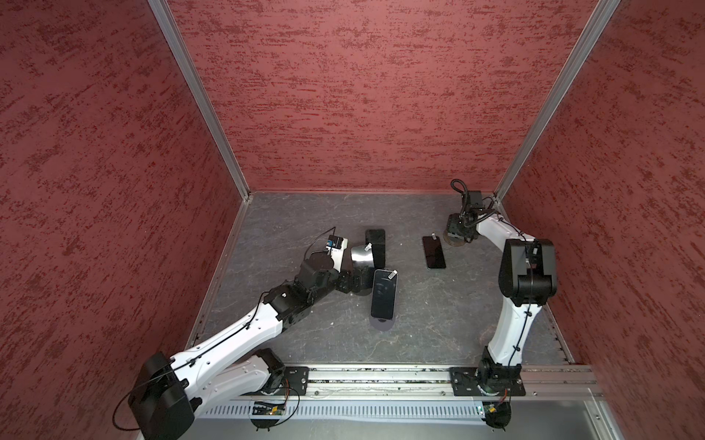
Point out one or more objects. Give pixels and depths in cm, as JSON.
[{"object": "purple phone stand", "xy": [382, 324], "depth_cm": 86.0}, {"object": "black phone on rear stand", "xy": [378, 237], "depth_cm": 93.8}]
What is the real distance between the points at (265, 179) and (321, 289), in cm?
78.2
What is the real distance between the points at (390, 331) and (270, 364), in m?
0.37
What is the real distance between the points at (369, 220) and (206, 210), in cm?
62.5
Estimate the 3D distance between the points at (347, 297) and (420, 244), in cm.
36.2
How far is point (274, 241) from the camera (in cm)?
106.8
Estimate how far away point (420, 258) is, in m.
1.02
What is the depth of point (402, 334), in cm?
84.6
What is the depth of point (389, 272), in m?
0.81
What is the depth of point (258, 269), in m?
0.99
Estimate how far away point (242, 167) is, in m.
1.16
